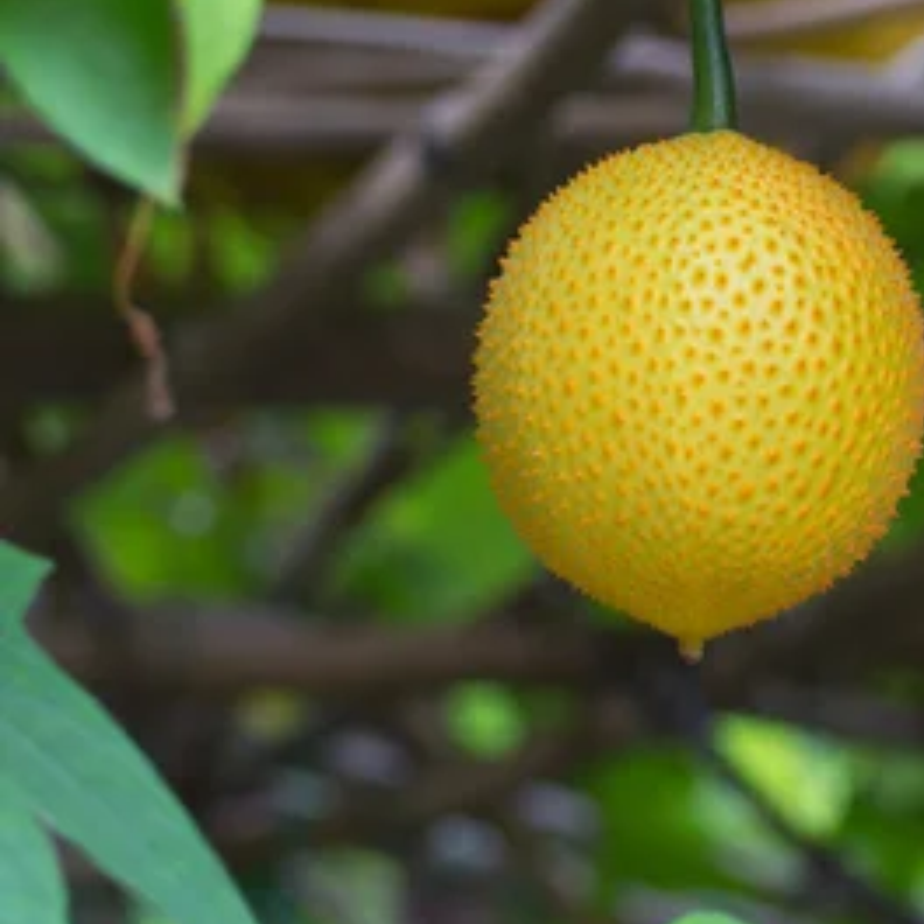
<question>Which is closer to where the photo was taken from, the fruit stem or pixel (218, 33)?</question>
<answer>pixel (218, 33)</answer>
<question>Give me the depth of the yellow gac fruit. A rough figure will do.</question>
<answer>952 millimetres</answer>
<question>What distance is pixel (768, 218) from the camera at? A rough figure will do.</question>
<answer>967 millimetres</answer>
